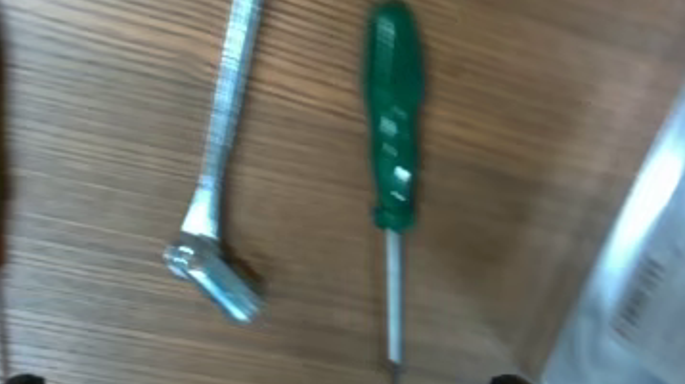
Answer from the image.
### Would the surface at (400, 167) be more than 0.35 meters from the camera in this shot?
nope

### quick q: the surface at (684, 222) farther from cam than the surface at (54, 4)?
yep

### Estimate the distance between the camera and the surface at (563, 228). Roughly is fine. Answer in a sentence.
The surface at (563, 228) sits 0.23 meters from the camera.

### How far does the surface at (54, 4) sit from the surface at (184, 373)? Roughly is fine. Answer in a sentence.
As the crow flies, the surface at (184, 373) to the surface at (54, 4) is 0.14 meters.

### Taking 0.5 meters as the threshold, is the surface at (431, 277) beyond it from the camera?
nope

